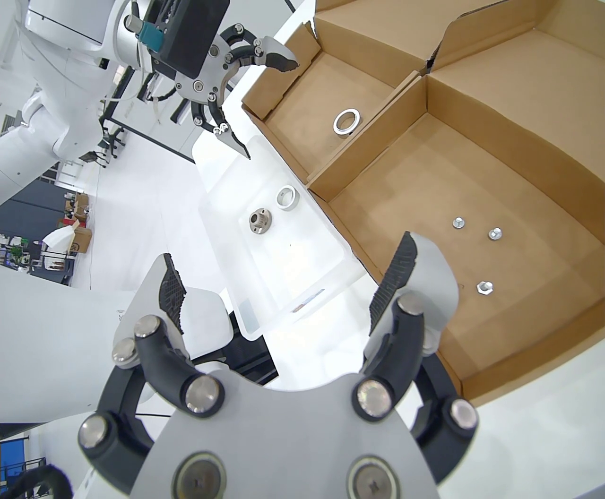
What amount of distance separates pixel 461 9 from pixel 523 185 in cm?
26.1

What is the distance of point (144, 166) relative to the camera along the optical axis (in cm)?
309.9

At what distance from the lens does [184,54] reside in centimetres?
16.4

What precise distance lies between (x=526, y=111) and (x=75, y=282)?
5433mm

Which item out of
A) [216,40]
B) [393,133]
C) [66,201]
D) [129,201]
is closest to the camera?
[216,40]

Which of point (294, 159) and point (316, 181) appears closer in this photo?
point (316, 181)

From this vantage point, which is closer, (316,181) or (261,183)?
(316,181)

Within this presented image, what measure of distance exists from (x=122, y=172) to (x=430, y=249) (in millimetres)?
4671

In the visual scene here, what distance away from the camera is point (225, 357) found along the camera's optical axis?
51.8 centimetres

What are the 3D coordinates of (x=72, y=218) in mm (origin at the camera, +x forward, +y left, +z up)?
(3857, 3828, 401)

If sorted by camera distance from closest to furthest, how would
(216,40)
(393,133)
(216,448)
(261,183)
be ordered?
(216,448), (216,40), (393,133), (261,183)

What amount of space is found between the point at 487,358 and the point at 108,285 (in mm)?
3724

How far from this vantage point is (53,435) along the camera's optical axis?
2.187 metres

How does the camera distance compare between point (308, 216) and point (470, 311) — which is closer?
point (470, 311)

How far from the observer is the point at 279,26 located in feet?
2.700

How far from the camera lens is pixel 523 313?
22.2 centimetres

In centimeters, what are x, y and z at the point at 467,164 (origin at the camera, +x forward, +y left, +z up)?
(28.4, -23.1, 10.1)

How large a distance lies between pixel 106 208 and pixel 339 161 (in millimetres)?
4644

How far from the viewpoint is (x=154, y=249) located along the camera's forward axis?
235.3 centimetres

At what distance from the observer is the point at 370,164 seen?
1.198ft

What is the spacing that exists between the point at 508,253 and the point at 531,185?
0.275 ft

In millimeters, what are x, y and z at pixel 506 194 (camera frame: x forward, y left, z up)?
(252, -256, 55)

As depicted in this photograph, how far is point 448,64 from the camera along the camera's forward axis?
268 millimetres
